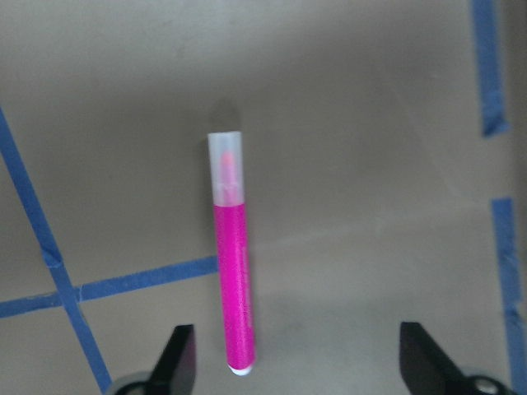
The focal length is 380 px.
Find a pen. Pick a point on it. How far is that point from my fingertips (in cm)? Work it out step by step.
Where the fingertips would meet: pixel (295, 335), depth: about 16.0 cm
Pen: pixel (231, 272), depth: about 22.2 cm
Forward = object depth - fingertip depth = 22.2 - 16.0 = 6.2 cm
Right of the fingertips: about -3.2 cm
Down from the fingertips: about -1.4 cm
Straight-line distance = sqrt(forward^2 + right^2 + down^2) = sqrt(6.2^2 + (-3.2)^2 + (-1.4)^2) = 7.1 cm
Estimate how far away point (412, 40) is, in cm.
19.2
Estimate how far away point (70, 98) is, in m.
0.210
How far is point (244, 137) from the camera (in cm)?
21.0
